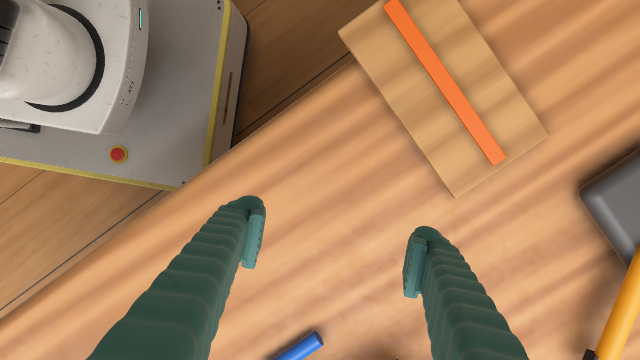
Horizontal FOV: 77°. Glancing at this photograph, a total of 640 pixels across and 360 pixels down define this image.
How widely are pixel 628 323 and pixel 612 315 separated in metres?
0.016

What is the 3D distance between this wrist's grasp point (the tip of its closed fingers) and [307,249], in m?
0.244

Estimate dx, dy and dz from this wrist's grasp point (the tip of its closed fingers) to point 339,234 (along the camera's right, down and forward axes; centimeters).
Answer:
(1.5, 2.5, 23.5)

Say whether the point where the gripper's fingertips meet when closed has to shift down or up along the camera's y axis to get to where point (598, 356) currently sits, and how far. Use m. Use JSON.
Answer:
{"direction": "down", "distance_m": 0.166}

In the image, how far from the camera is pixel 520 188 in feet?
1.698

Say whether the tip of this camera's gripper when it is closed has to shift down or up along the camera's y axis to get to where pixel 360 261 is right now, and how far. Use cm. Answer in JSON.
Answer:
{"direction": "down", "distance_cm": 6.1}

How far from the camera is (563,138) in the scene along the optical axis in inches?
20.08

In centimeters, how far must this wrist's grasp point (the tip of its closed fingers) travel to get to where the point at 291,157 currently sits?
24.7

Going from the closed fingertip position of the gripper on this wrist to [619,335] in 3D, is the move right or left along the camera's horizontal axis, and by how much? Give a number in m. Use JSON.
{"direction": "right", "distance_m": 0.343}

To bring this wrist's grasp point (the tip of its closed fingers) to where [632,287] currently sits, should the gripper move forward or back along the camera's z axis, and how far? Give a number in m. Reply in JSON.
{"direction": "forward", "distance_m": 0.174}

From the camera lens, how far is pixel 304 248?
0.538 meters

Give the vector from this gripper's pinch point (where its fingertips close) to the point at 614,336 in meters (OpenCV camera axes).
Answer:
(0.339, 0.138, 0.179)

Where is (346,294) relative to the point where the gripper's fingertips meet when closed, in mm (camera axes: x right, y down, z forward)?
(25, 106, 241)

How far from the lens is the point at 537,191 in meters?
0.517

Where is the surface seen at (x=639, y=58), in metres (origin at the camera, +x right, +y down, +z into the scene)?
(0.395, -0.150, 0.498)

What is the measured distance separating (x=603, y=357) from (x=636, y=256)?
12.7 centimetres

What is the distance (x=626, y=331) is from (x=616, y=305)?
0.030 metres

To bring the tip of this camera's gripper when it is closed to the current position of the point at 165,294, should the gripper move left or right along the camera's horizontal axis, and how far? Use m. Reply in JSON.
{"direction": "left", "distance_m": 0.059}

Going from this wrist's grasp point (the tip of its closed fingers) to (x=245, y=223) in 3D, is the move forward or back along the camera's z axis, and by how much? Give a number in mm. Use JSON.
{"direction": "back", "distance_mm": 41}

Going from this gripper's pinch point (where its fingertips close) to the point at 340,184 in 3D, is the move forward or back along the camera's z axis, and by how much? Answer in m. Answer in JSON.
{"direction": "forward", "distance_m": 0.229}
